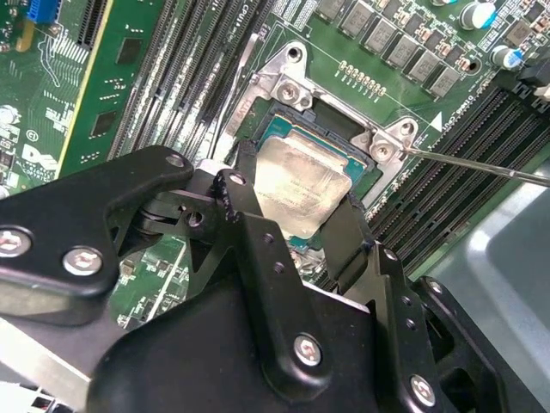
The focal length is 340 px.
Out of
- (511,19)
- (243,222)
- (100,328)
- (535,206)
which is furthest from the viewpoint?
(535,206)

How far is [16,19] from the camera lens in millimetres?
113

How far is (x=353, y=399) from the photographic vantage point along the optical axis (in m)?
0.07

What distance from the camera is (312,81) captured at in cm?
13.5

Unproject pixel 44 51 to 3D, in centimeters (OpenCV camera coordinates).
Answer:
(-9.0, -6.0, 13.2)

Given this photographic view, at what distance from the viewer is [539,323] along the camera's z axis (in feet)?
0.41

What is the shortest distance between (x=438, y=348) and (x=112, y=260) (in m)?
0.09

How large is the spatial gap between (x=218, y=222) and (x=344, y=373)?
54mm

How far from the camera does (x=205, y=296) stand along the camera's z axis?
0.07 metres

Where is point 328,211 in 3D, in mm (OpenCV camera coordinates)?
(25, 3, 152)

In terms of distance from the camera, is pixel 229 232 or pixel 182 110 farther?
pixel 182 110

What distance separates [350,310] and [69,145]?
0.11 m

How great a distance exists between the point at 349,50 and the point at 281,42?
0.085 ft

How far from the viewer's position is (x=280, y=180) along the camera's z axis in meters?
0.14

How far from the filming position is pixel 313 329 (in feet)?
0.22

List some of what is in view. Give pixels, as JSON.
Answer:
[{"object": "locking lever", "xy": [480, 165]}]

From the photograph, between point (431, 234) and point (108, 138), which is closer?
point (108, 138)

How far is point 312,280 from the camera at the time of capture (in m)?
0.19
